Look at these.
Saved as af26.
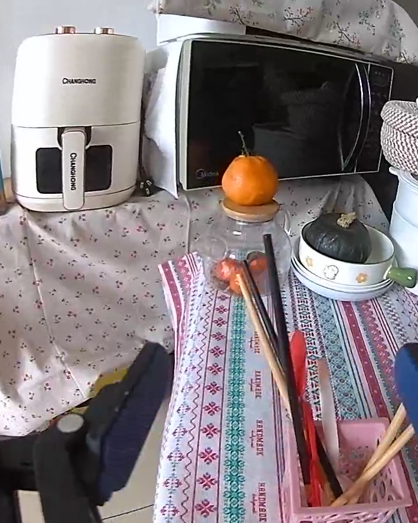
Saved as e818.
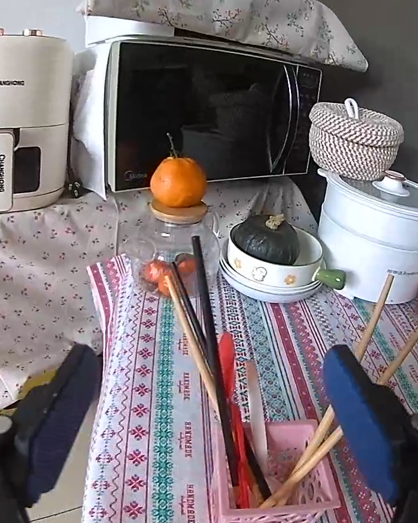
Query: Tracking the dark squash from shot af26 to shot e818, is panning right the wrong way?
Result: yes
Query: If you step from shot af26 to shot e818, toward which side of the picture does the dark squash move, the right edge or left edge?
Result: left edge
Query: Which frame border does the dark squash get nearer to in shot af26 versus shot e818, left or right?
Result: right
